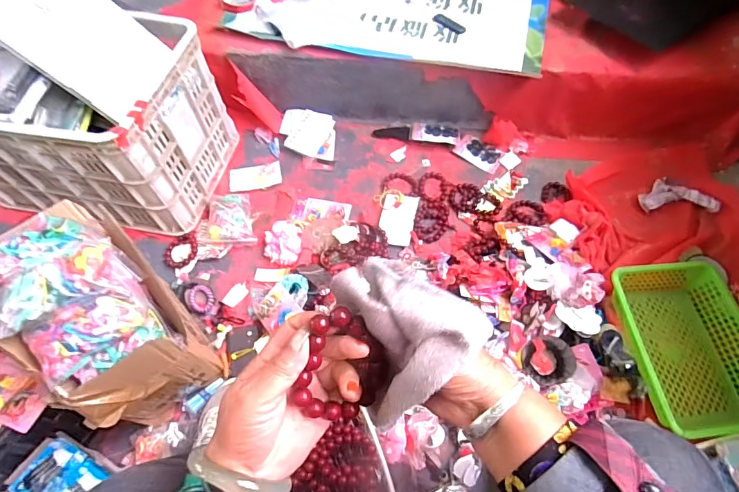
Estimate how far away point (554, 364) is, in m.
0.766
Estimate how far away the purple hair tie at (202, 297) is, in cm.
88.2
